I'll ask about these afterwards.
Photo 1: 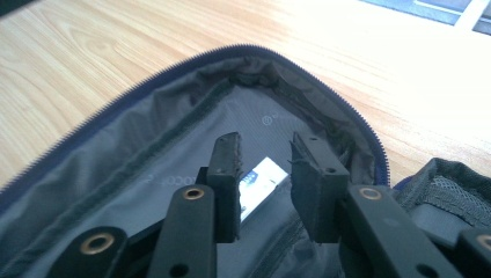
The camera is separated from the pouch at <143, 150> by 153 millimeters.
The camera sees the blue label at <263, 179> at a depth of 142 millimeters.
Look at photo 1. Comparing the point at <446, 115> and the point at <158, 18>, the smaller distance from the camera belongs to the point at <446, 115>.
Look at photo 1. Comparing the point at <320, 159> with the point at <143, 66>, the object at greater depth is the point at <143, 66>.
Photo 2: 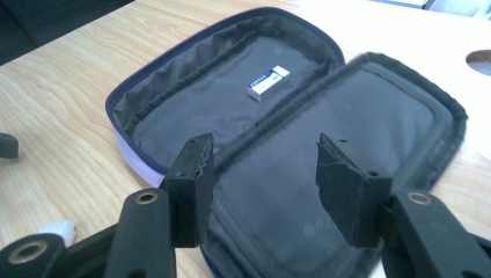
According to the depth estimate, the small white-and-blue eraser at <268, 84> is 244 millimeters from the camera.
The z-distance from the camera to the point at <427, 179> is 170 millimeters.
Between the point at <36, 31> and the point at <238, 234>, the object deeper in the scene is the point at <36, 31>.
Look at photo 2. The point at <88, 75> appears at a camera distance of 331 millimeters.
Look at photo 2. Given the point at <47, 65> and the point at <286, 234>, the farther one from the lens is the point at <47, 65>.
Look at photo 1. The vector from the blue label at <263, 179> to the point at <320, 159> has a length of 66 millimeters.
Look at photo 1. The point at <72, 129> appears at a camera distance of 198 millimeters.
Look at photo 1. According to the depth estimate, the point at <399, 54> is 211 millimeters from the camera.
